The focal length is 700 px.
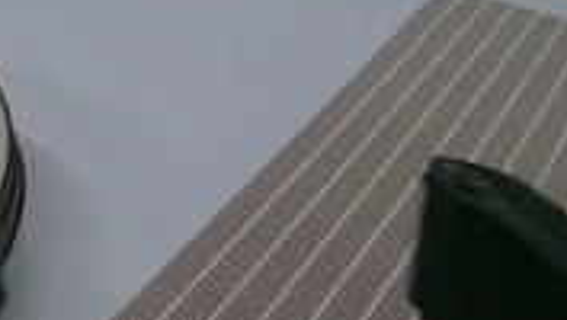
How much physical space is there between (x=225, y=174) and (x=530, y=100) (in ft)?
0.469

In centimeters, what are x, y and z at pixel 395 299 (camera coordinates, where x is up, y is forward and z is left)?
(-4.5, 23.1, -3.5)

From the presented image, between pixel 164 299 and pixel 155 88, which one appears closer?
pixel 164 299

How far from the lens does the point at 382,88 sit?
12.77 inches

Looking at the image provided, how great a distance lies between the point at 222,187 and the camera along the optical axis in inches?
10.37

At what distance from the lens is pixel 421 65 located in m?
0.341

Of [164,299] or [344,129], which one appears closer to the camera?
[164,299]

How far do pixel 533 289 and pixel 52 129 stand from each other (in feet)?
0.768

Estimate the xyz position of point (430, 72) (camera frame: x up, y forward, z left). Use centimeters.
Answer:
(4.0, 33.7, -6.5)

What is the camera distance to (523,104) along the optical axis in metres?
0.324

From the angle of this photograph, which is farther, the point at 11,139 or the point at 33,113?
the point at 33,113

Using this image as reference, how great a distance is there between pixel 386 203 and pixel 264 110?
6.9 centimetres

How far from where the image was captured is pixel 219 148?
28.1 centimetres

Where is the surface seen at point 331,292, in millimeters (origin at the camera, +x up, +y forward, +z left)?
(-43, 230, -15)

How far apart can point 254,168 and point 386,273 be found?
67mm

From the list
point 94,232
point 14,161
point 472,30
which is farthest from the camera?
point 472,30

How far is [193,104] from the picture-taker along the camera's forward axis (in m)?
0.301

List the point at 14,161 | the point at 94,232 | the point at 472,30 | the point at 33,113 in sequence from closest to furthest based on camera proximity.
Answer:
the point at 14,161 → the point at 94,232 → the point at 33,113 → the point at 472,30

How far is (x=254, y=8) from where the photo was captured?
372 mm

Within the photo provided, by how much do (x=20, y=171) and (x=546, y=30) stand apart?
27.7 cm

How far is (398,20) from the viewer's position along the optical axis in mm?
372

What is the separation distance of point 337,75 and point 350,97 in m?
0.018

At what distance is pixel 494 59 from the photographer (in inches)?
13.84
